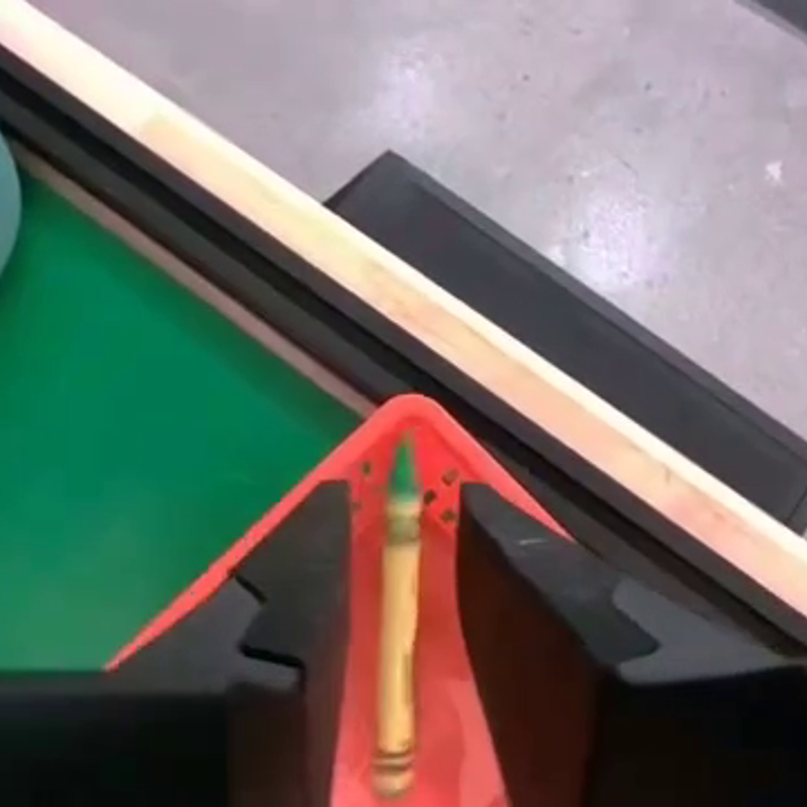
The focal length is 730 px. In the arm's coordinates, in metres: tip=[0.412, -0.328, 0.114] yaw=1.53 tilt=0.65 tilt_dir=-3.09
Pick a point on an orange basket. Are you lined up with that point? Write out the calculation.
Orange basket: pixel (444, 460)
Where the gripper would land if lowered straight down: (407, 566)
Offset right in the picture ~ 0.008 m
Offset up in the picture ~ 0.019 m
Picture right, in the arm's axes = (cos(yaw), sin(yaw)) = (cos(1.53), sin(1.53)) = (0.041, 0.999)
Picture up, in the arm's axes = (-sin(yaw), cos(yaw)) = (-0.999, 0.041)
Move = offset right * picture right + offset up * picture up = 0.008 * (0.041, 0.999) + 0.019 * (-0.999, 0.041) = (-0.019, 0.009) m
New position = tip + move = (0.412, -0.328) + (-0.019, 0.009) = (0.393, -0.319) m
Distance to move = sqrt((-0.019)**2 + 0.009**2) = 0.021 m
Lined up (within 0.02 m)? 0.021 >= 0.02, so no
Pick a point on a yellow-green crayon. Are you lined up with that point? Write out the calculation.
Yellow-green crayon: pixel (404, 496)
Where the gripper would land if lowered straight down: (407, 566)
Offset right in the picture ~ 0.000 m
Offset up in the picture ~ 0.012 m
Picture right, in the arm's axes = (cos(yaw), sin(yaw)) = (cos(1.53), sin(1.53)) = (0.041, 0.999)
Picture up, in the arm's axes = (-sin(yaw), cos(yaw)) = (-0.999, 0.041)
Move = offset right * picture right + offset up * picture up = 0.000 * (0.041, 0.999) + 0.012 * (-0.999, 0.041) = (-0.012, 0.000) m
New position = tip + move = (0.412, -0.328) + (-0.012, 0.000) = (0.400, -0.328) m
Distance to move = sqrt((-0.012)**2 + 0.000**2) = 0.012 m
Lined up (within 0.02 m)? 0.012 < 0.02, so yes
